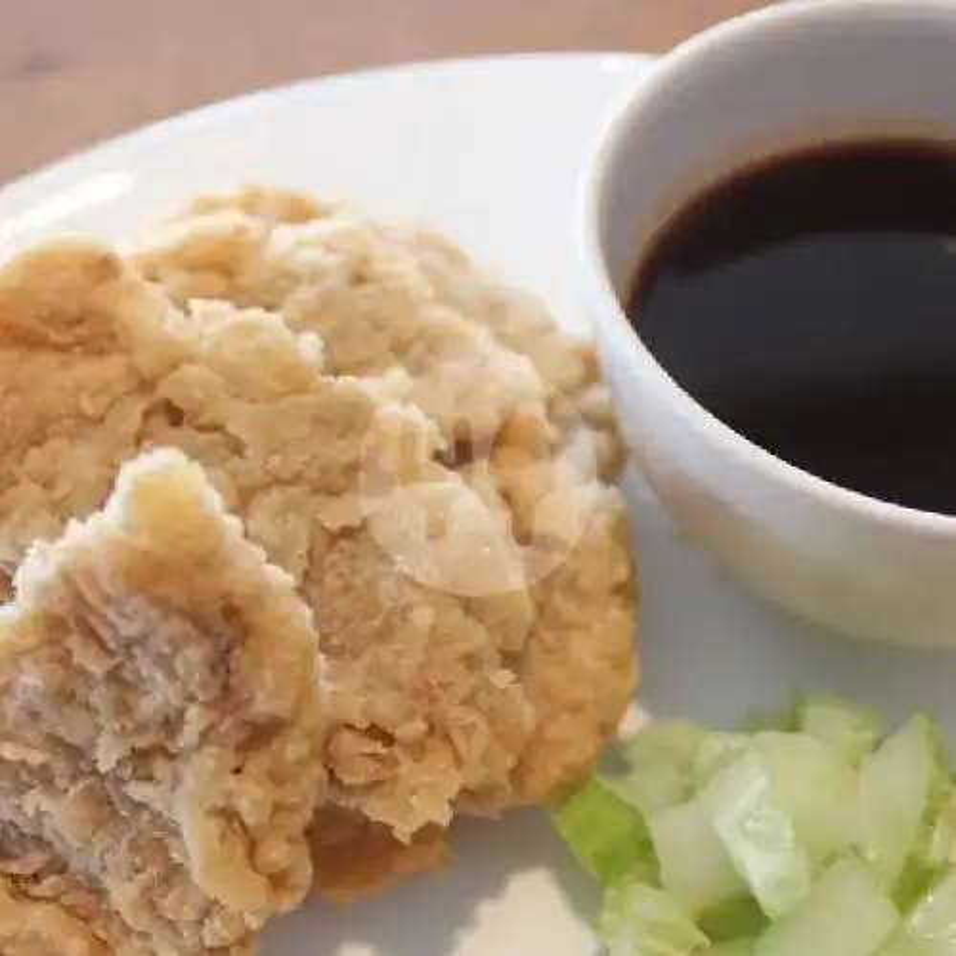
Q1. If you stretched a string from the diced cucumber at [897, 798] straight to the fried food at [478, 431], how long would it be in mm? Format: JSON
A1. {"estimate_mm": 65}

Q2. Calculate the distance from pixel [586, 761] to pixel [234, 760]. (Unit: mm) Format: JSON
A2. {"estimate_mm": 47}

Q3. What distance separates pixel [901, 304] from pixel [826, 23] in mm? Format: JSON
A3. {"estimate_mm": 36}

